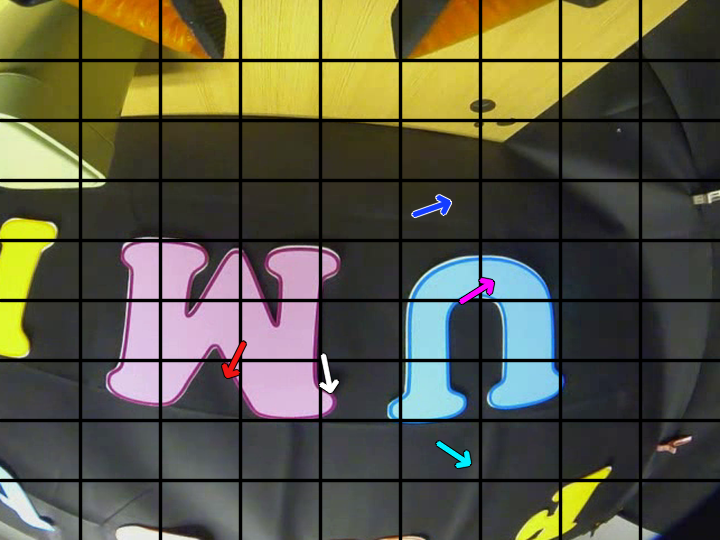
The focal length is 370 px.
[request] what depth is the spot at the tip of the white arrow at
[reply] That's 52.6 cm.
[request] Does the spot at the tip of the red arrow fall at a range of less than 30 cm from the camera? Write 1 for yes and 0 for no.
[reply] 0
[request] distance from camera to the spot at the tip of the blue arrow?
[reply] The camera is 62.7 cm from the spot at the tip of the blue arrow.
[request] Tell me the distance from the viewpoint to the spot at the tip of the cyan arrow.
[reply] I'd say 53.0 cm.
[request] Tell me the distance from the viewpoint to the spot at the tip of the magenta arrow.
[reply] Depth: 59.5 cm.
